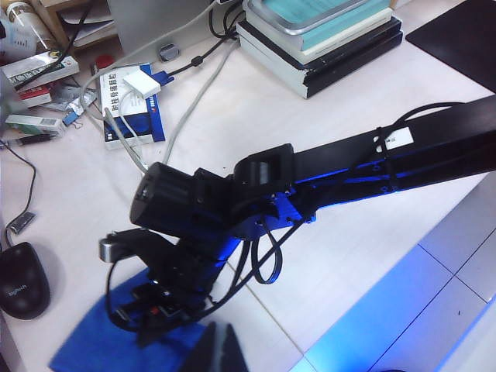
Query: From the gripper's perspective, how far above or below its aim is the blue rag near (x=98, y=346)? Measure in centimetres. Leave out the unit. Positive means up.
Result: -30.3
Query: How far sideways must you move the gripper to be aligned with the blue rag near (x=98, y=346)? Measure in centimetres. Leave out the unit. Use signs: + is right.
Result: -18.4
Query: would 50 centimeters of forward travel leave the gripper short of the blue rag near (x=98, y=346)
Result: No
